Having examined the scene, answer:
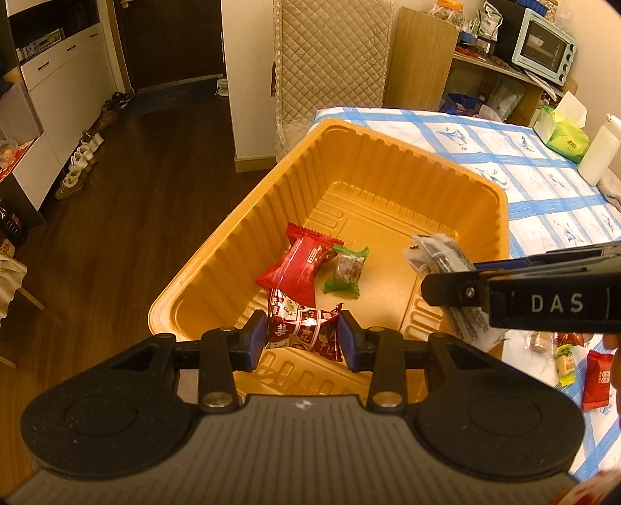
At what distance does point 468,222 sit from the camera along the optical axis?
10.90 inches

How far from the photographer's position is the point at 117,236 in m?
1.216

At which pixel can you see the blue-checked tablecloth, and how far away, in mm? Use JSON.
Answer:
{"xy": [543, 163], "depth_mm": 427}

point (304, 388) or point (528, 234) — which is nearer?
point (304, 388)

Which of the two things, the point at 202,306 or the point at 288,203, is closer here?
the point at 202,306

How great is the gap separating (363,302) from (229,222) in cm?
12.7

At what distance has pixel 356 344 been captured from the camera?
9.7 centimetres

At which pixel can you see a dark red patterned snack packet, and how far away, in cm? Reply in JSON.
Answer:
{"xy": [307, 326], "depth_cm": 14.3}

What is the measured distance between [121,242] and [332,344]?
1383 mm

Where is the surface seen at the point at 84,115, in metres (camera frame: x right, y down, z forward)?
(-1.692, -1.008, 1.585)

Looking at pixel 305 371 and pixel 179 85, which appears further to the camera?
pixel 179 85

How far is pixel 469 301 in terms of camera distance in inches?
4.92

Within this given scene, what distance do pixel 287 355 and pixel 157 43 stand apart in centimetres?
294.1

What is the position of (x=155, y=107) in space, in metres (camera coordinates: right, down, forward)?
(-1.266, -1.186, 2.040)

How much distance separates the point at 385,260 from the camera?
0.267 meters

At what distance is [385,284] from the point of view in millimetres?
252

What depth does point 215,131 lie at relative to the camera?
1754 mm

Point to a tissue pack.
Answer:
[567,136]

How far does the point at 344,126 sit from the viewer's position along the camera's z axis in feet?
0.950

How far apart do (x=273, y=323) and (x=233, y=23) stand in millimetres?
1202

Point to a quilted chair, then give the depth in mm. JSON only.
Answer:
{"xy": [330, 70], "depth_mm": 913}

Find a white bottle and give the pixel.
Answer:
(598,152)

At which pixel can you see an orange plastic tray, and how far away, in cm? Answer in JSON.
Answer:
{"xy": [388, 155], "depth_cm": 28.7}
